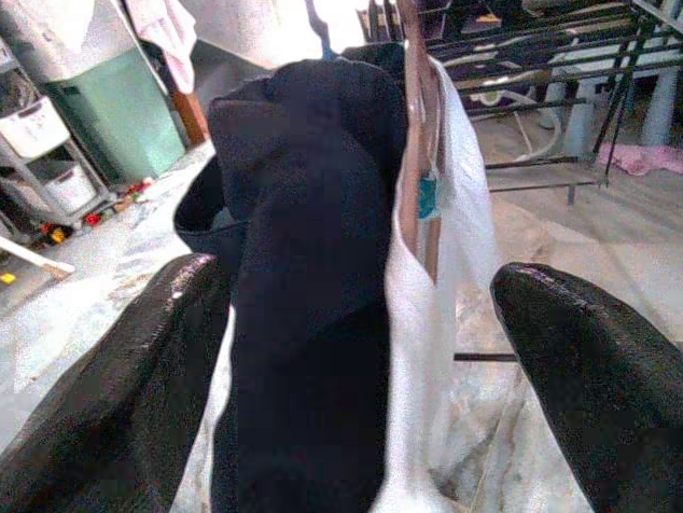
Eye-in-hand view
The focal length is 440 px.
Need the closer of the spot at (479, 420) and the spot at (182, 336) to the camera.
Answer: spot at (182, 336)
How far is the spot at (644, 361) from where the picture was taken (cm)? Digits only.
Answer: 6.2
Find the distance between the spot at (650, 366) and the camera. Measure in cm. Digits only.
Answer: 6.1
Of the spot at (364, 109) and the spot at (605, 490), which lies nearer to the camera?
Answer: spot at (605, 490)
